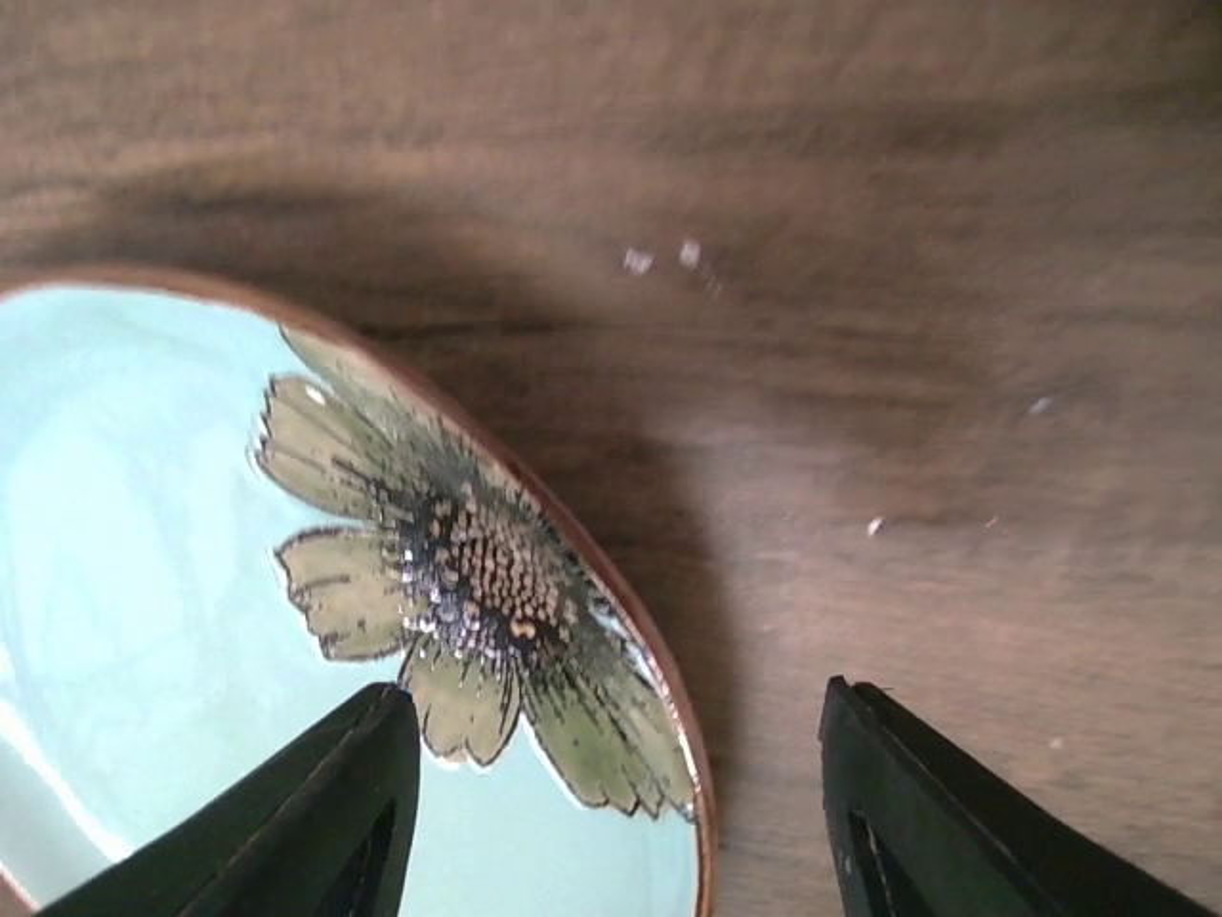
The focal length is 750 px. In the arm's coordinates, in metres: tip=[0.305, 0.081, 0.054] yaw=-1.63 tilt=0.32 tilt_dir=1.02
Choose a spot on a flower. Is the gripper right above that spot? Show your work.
Flower: pixel (470, 574)
Going straight down, the gripper lands at: (657, 645)
Offset right in the picture: about -0.035 m
Offset up in the picture: about 0.004 m
Picture right, in the arm's axes = (cos(yaw), sin(yaw)) = (cos(-1.63), sin(-1.63)) = (-0.059, -0.998)
Picture up, in the arm's axes = (-sin(yaw), cos(yaw)) = (0.998, -0.059)
Move = offset right * picture right + offset up * picture up = -0.035 * (-0.059, -0.998) + 0.004 * (0.998, -0.059) = (0.006, 0.035) m
Target = tip + move = (0.305, 0.081) + (0.006, 0.035) = (0.311, 0.116) m
Distance to move = sqrt(0.006^2 + 0.035^2) = 0.036 m
Lined up (within 0.02 m)? 0.036 >= 0.02, so no
